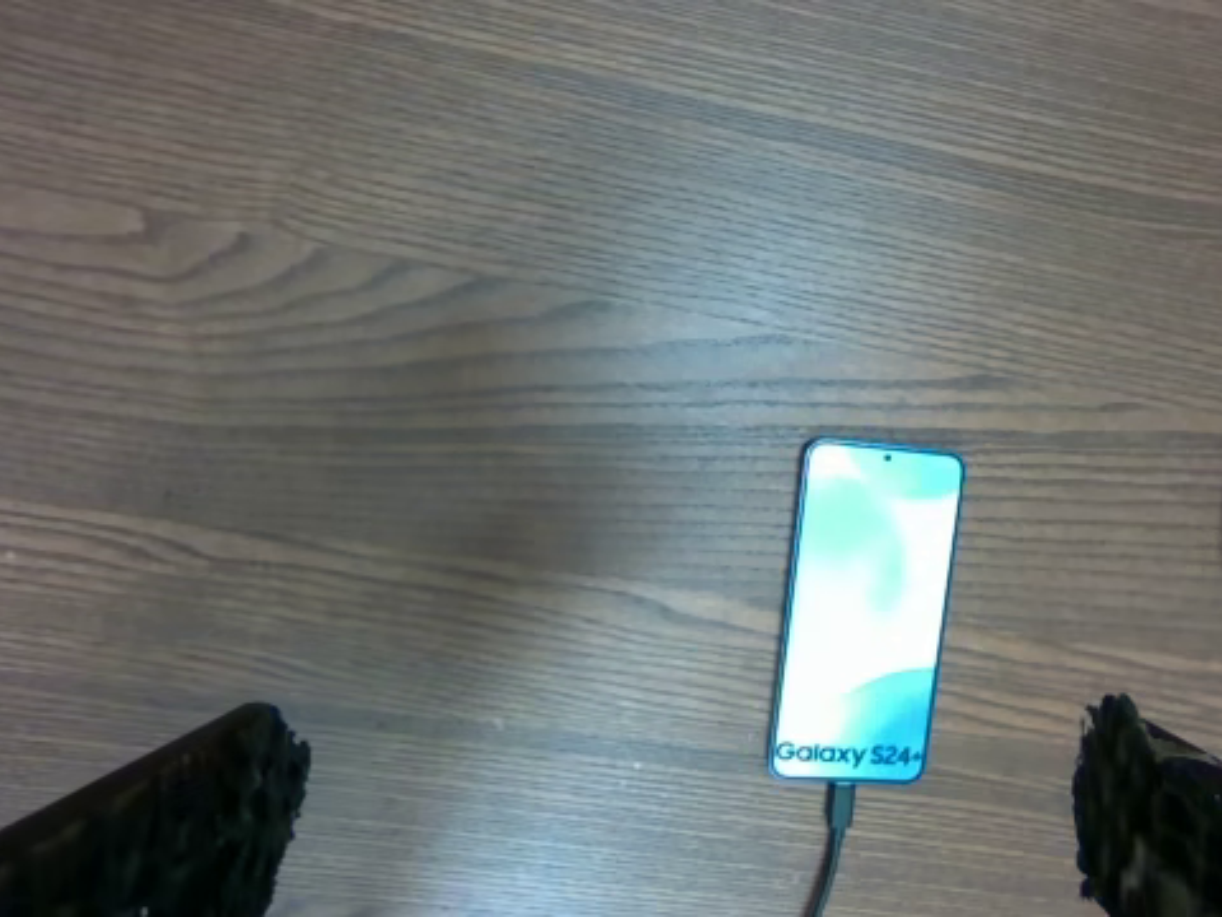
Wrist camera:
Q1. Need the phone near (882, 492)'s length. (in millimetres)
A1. 158 millimetres

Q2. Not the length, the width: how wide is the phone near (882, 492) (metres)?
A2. 0.073 metres

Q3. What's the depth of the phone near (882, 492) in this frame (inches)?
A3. 14.7 inches

